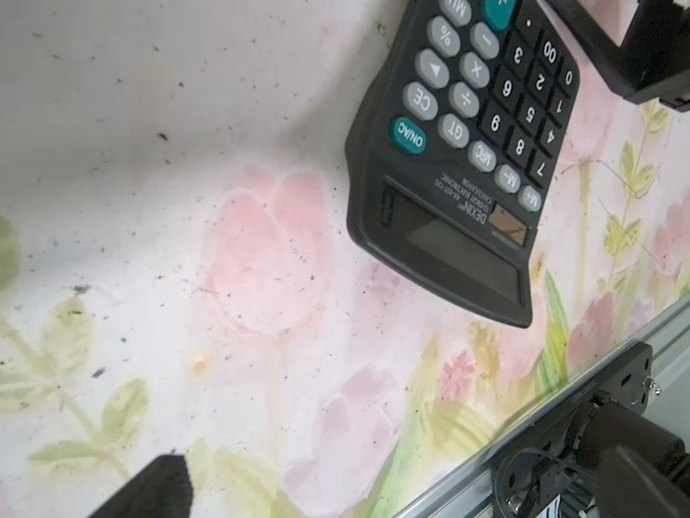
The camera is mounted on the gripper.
In normalised coordinates running from -1 at the left edge to +1 at the right edge, is the black calculator @ 455,138's horizontal coordinate negative or positive?
Answer:
Positive
Measured horizontally, which side edge of the photo is a shorter distance from the black calculator @ 455,138: left or right?
Answer:
Right
